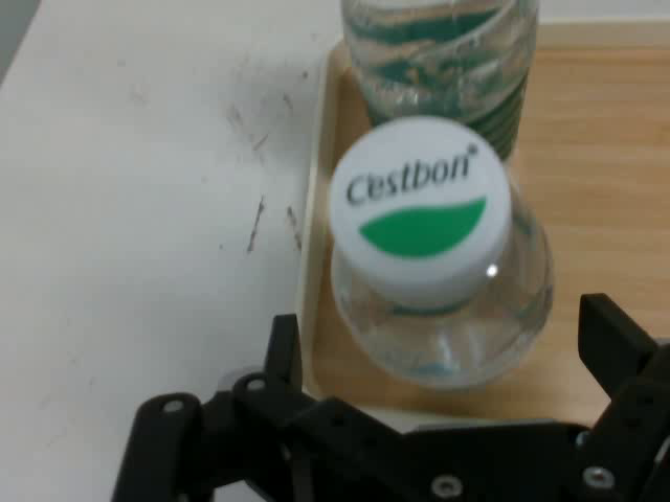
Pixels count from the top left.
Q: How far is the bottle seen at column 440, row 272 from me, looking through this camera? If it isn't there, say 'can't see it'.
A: The distance from the camera to the bottle seen at column 440, row 272 is 10.5 centimetres.
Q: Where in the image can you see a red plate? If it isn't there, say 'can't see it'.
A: can't see it
